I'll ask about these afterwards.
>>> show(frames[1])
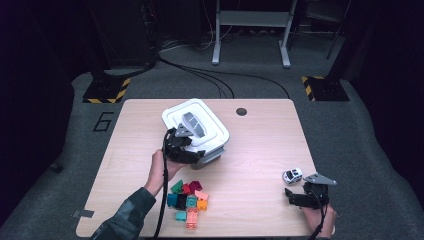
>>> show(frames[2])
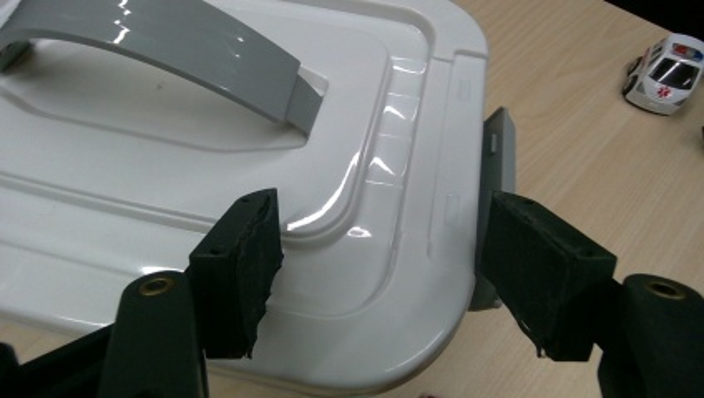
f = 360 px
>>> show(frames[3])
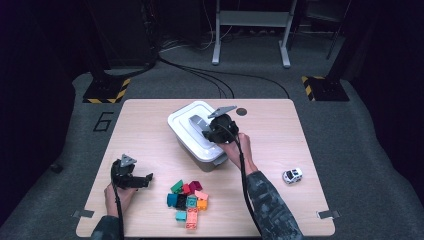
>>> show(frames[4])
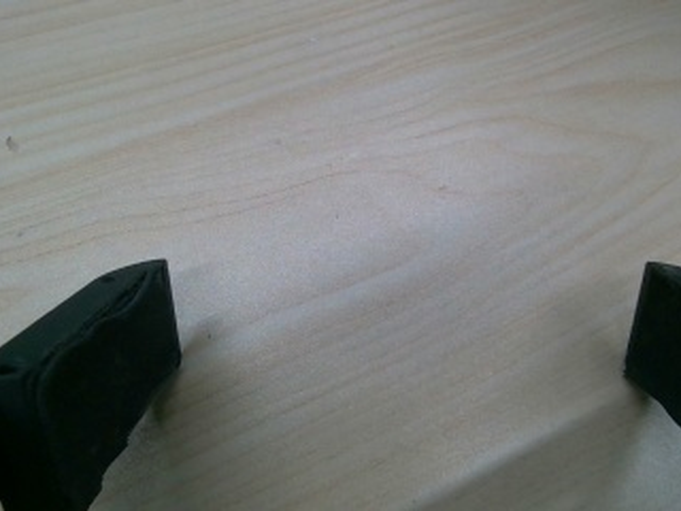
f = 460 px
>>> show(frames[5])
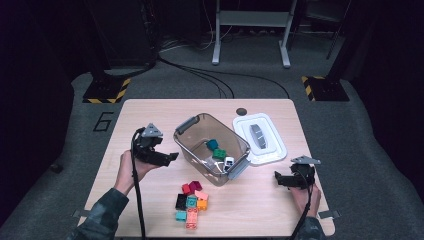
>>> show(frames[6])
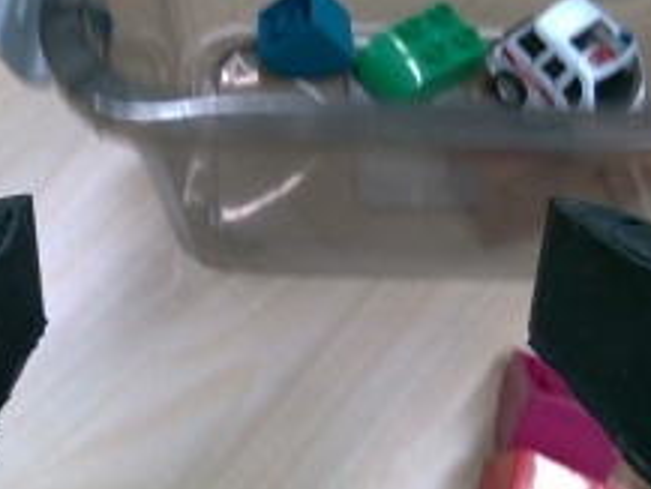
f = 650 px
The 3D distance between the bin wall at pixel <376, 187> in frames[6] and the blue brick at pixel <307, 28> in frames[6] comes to 117 millimetres.
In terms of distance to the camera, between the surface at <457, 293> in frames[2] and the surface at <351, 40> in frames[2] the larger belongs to the surface at <351, 40> in frames[2].
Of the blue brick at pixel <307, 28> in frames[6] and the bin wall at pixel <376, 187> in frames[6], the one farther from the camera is the blue brick.
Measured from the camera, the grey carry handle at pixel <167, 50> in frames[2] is 123 millimetres away.
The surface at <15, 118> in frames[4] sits 130 millimetres from the camera.
